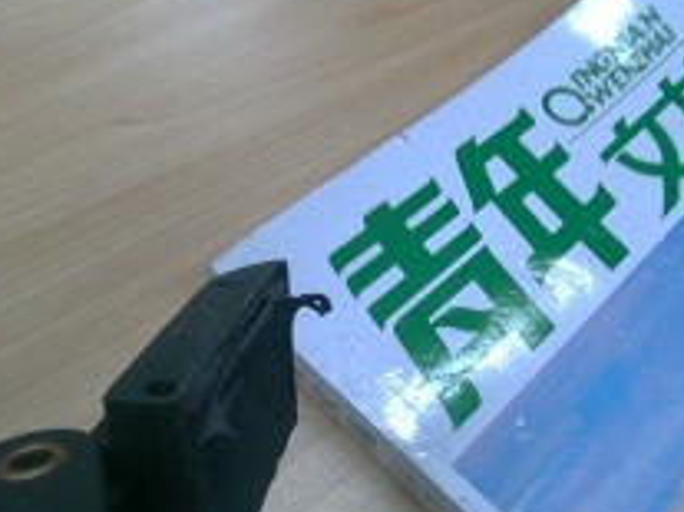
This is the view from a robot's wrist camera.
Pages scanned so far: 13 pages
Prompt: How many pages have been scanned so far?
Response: 13 pages

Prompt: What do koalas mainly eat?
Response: Koalas mainly eat eucalyptus leaves.

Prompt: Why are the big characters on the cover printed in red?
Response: They aren't red; the big characters are green.

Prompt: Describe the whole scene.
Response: A glossy printed publication lies at an angle on a pale wood-grain surface, with light reflecting off its cover. A dark gripper part reaches in from the lower left, close to the corner of the cover.

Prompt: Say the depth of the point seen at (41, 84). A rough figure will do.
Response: 0.23 m

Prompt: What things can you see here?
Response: A magazine with green Chinese characters, a black gripper part and a light wood surface are in view.

